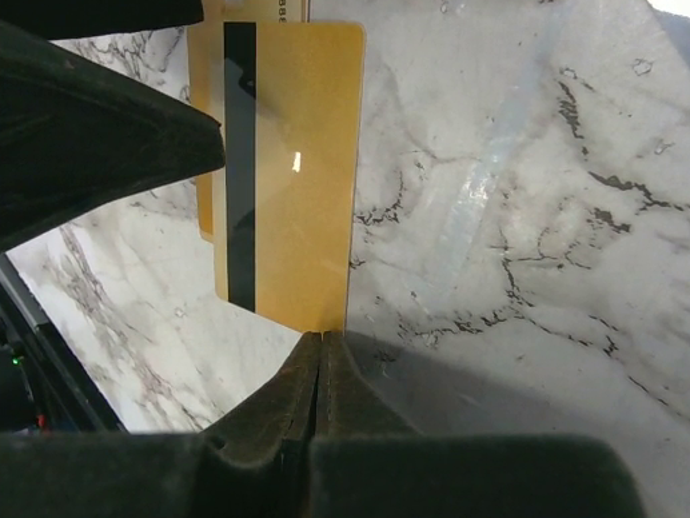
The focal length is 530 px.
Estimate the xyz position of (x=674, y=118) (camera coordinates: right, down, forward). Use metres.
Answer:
(0.053, -0.023, 0.084)

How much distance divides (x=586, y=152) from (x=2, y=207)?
11.5 cm

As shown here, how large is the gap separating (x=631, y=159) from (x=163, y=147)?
0.297 feet

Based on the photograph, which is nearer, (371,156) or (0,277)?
(371,156)

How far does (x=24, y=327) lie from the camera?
393mm

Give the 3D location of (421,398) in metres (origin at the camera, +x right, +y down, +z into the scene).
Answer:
(0.020, 0.036, 0.134)

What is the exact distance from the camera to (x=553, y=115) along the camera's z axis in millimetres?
97

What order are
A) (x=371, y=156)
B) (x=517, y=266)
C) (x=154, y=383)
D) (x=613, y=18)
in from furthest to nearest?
(x=154, y=383) > (x=371, y=156) > (x=517, y=266) > (x=613, y=18)

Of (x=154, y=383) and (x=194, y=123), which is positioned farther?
(x=154, y=383)

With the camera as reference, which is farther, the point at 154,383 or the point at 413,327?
the point at 154,383

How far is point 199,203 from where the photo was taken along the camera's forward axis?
0.606 feet

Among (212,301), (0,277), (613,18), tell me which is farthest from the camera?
(0,277)

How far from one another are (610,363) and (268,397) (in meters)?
0.065

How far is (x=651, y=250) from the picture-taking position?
90 millimetres

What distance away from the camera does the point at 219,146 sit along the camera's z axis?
0.390ft

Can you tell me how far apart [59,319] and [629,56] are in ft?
1.163

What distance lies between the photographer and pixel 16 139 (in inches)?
3.84

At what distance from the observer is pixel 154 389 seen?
255mm

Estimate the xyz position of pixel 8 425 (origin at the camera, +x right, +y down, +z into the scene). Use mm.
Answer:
(-243, 120, 372)

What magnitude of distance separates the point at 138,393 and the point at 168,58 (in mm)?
171

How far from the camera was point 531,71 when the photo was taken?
3.86 inches

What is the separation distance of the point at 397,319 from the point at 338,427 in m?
0.058

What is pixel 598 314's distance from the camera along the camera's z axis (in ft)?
0.323
